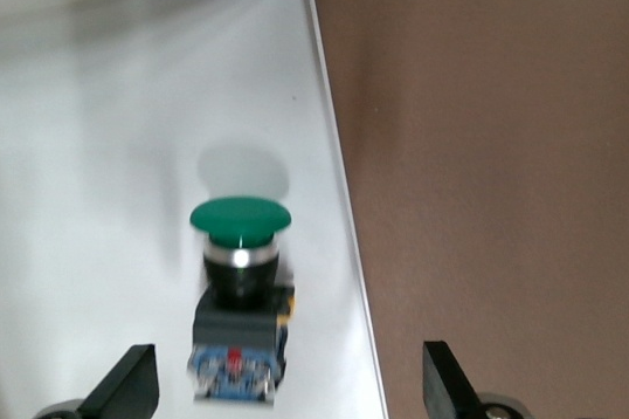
[request] The green-capped button: still ahead of the fingertips after they advance 6.1 cm in the direction they face? Answer yes or no.
[reply] no
[request] Is the gripper pointing at the green-capped button tightly enough, meaning within 2 cm? Answer yes or no.
[reply] no
